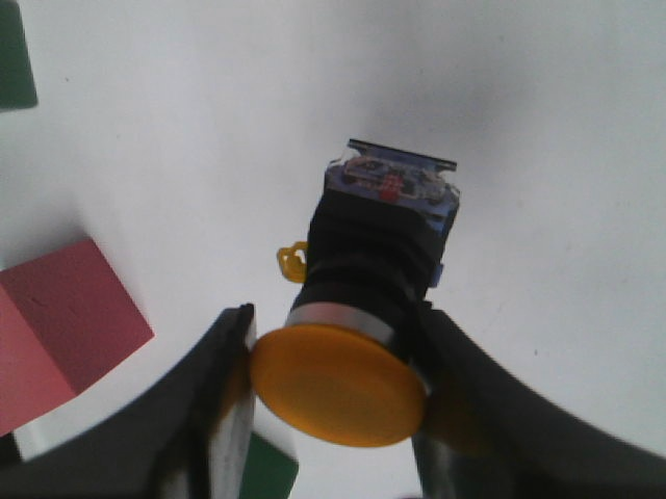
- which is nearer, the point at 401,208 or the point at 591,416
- the point at 401,208
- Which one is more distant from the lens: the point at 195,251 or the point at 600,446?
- the point at 195,251
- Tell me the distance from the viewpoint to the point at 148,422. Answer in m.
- 0.070 m
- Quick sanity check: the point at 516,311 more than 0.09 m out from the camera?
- yes
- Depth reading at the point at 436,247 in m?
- 0.129 m
